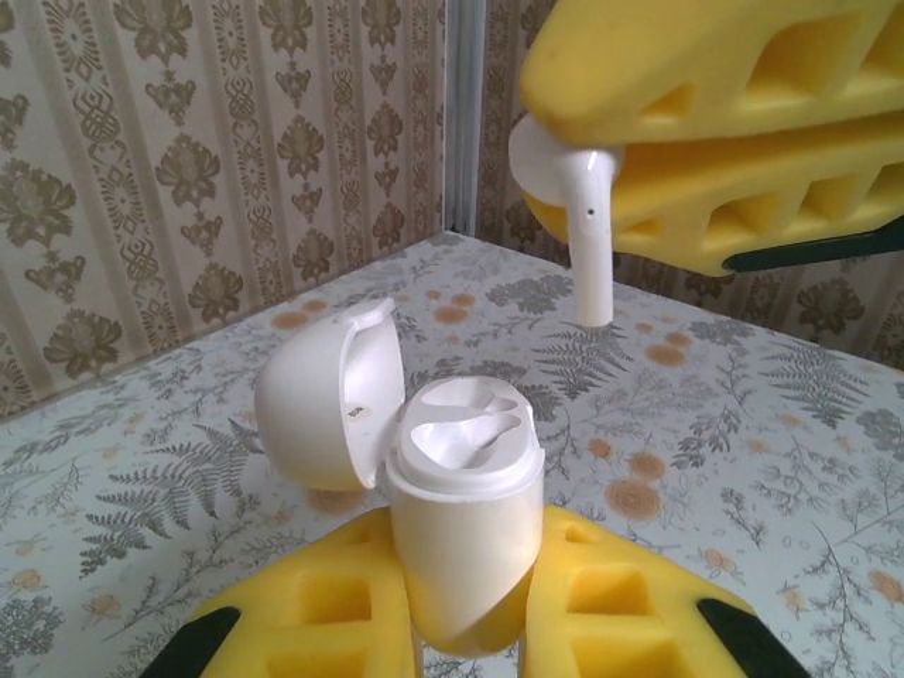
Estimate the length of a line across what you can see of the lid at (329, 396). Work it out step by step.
True size ~ 2.1 cm
Edge pixels: (320, 321), (342, 489)
Size in pixels = sqrt((342 - 320)**2 + (489 - 321)**2) = 169 px
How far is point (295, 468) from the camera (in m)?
0.066
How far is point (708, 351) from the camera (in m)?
0.590
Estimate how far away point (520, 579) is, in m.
0.068
